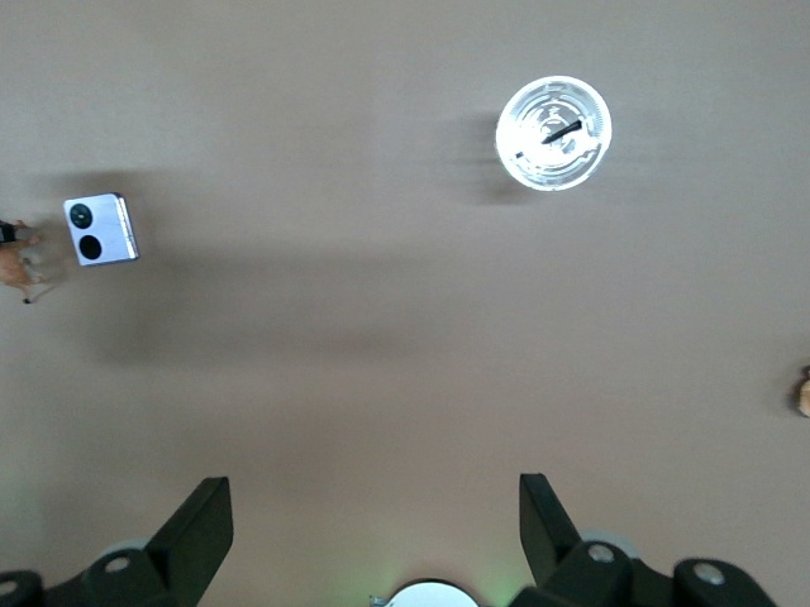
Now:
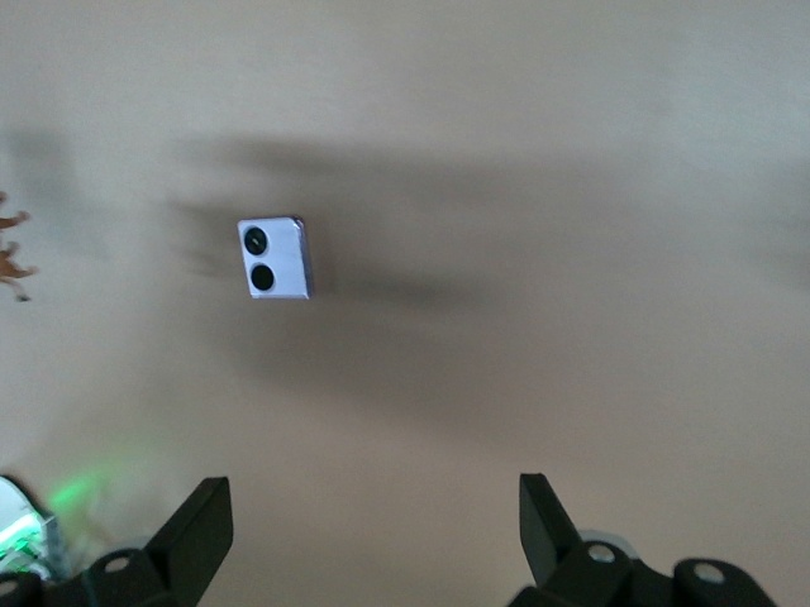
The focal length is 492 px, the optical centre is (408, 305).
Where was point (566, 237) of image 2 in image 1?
[322, 183]
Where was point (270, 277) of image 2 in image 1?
[97, 246]
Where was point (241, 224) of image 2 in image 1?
[66, 203]
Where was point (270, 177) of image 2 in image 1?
[90, 162]
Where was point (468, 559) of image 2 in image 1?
[298, 462]
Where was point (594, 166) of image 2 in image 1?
[331, 132]
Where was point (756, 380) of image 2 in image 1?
[456, 265]
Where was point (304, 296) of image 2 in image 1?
[130, 258]
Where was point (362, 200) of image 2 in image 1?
[170, 173]
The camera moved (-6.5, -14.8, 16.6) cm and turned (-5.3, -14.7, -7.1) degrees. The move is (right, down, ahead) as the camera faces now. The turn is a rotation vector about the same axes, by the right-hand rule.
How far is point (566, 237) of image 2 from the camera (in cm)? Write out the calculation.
In image 1: (322, 183)
Lens distortion: small
Without the rotation = (322, 183) rotated by (5.3, 14.7, 7.1) degrees = (467, 132)
Shift in y = 132 - 237 = -105 px
Pixels from centre = 132 - 305 = -173 px
Depth = (focal length * move down - pixels from centre * move ahead) / shift = (492 * (-14.8) - (-173) * 16.6) / (-105) = (-7281.6 - (-2871.8)) / (-105) = -4409.8 / (-105) = 42.0 cm
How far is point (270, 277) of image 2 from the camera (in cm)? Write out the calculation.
In image 1: (97, 246)
Lens distortion: small
Without the rotation = (97, 246) rotated by (5.3, 14.7, 7.1) degrees = (259, 181)
Shift in y = 181 - 277 = -96 px
Pixels from centre = 181 - 305 = -124 px
Depth = (focal length * move down - pixels from centre * move ahead) / shift = (492 * (-14.8) - (-124) * 16.6) / (-96) = (-7281.6 - (-2058.4)) / (-96) = -5223.2 / (-96) = 54.4 cm
